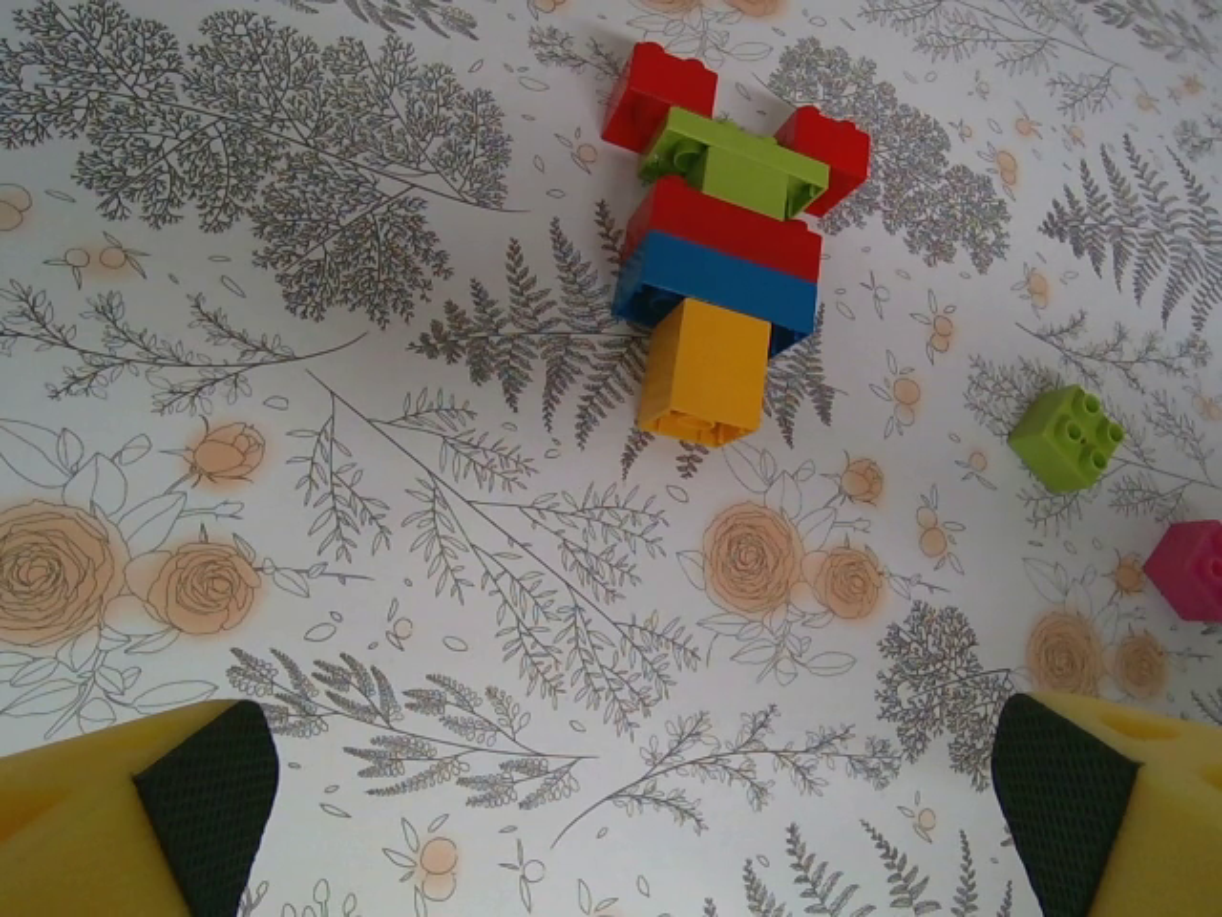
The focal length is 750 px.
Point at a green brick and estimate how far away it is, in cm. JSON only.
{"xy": [1066, 440], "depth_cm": 29.3}
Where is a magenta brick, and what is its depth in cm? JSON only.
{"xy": [1186, 562], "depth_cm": 31.0}
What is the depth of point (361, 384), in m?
0.24
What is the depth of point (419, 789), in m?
0.22
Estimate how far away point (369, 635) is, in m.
0.22
